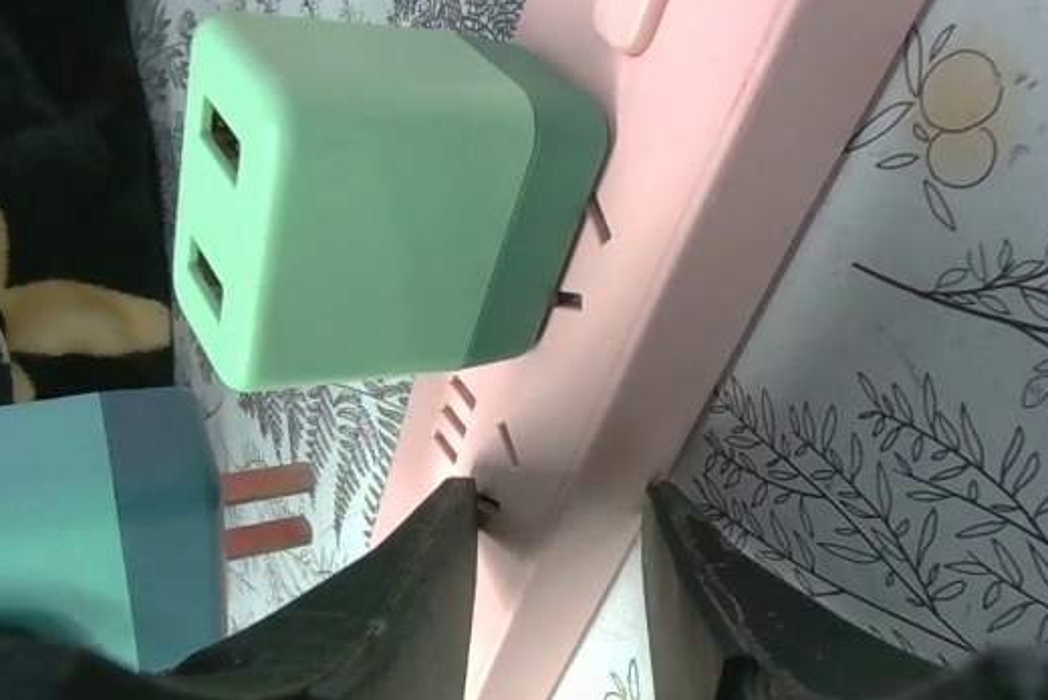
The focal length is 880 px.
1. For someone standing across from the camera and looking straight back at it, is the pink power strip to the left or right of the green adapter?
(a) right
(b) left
b
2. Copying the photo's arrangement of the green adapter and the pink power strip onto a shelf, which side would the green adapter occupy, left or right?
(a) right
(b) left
b
